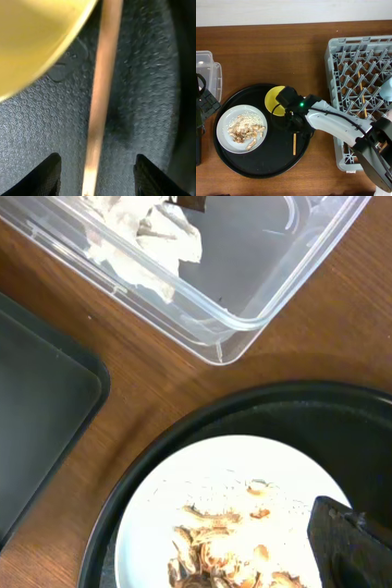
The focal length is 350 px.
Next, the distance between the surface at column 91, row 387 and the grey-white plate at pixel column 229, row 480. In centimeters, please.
13.4 cm
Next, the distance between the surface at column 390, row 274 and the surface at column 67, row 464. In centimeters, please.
32.3 cm
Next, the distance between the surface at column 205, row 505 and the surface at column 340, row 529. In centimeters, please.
20.6 cm
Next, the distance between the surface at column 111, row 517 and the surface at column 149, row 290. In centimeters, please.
18.4 cm
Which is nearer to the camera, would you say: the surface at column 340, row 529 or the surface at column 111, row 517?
the surface at column 340, row 529
